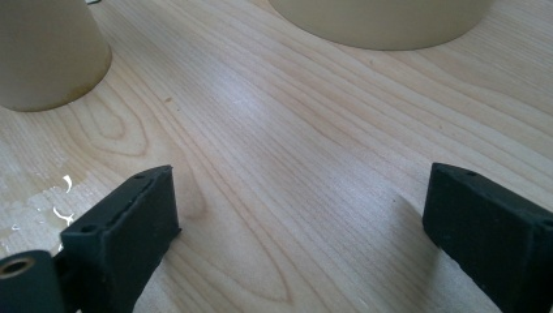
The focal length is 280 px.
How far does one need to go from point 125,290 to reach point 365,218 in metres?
0.07

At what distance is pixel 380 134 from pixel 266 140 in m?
0.05

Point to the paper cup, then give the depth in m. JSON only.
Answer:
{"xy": [44, 52], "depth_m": 0.104}

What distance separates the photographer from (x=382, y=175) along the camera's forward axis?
0.350 feet

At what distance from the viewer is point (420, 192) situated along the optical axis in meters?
0.10

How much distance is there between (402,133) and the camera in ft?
0.38

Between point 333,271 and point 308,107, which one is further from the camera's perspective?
point 308,107

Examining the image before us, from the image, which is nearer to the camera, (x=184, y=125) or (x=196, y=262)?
(x=196, y=262)

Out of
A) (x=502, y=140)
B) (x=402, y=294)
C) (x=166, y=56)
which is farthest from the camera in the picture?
(x=166, y=56)

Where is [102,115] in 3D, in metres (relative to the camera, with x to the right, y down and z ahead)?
(-0.073, -0.018, 0.119)

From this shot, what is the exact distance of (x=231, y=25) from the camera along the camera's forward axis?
14.7 centimetres

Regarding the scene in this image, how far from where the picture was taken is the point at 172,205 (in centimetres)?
8.3

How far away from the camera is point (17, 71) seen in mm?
103

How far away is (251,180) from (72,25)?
9.1 centimetres

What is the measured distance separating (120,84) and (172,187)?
0.07 metres

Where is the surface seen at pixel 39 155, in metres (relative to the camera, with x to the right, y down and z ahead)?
(-0.092, -0.001, 0.110)

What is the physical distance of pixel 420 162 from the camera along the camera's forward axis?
0.11 m

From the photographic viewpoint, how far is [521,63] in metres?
0.13
